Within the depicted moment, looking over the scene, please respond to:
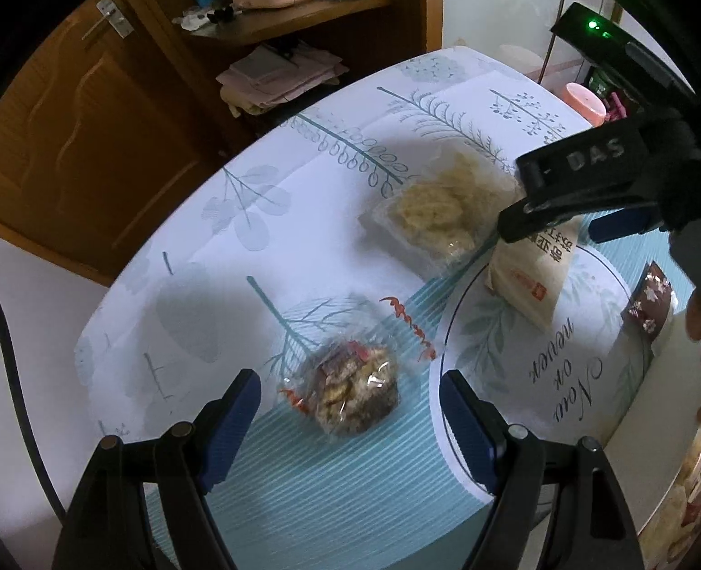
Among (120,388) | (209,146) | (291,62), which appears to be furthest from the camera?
(209,146)

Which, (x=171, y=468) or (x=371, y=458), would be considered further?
(x=371, y=458)

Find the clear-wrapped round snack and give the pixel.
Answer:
(355,393)

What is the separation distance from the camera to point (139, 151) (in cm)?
68.9

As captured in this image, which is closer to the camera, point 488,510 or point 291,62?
point 488,510

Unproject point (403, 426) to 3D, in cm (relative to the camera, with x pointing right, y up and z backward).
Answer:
(3.2, -8.4, -14.9)

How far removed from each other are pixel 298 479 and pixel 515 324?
0.172 meters

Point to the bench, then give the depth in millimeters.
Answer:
(176, 284), 200 millimeters

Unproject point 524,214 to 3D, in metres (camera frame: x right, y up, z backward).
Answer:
(0.085, 0.036, -0.114)

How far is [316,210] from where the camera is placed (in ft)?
0.656

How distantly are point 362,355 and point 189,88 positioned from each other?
102.5 cm

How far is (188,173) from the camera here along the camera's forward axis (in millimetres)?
916

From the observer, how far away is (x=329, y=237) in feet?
0.628

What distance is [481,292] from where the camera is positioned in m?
0.166

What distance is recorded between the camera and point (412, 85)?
9.29 inches

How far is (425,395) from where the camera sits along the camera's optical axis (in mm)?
153

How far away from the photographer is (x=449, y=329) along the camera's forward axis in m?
0.162

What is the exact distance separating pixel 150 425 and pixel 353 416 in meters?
0.179

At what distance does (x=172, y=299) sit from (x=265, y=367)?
0.104 metres
